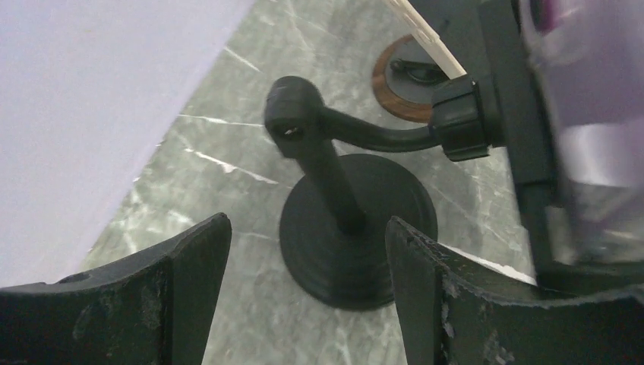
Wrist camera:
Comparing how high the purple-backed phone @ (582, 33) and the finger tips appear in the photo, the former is higher.
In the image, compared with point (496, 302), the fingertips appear higher.
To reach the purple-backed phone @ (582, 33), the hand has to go right.
